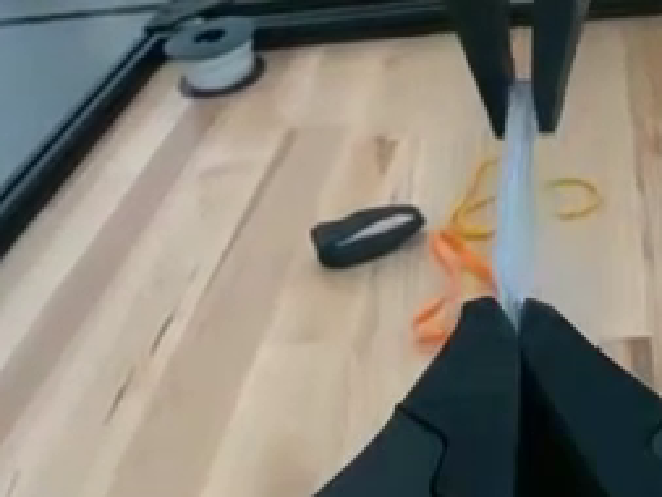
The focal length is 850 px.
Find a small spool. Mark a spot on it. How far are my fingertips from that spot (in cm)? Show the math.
Where the fingertips would meet: pixel (514, 350), depth ≈ 11.0 cm
Small spool: pixel (210, 45), depth ≈ 62.4 cm
Ahead = object depth - fingertip depth = 62.4 - 11.0 = 51.4 cm
Right of the fingertips ≈ -17.6 cm
Down from the fingertips ≈ -13.4 cm
Straight-line distance = √(ahead² + right² + down²) = √(51.4² + (-17.6)² + (-13.4)²) = 56.0 cm
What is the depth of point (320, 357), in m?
0.384
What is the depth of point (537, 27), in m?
0.221
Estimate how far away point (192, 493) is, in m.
0.331
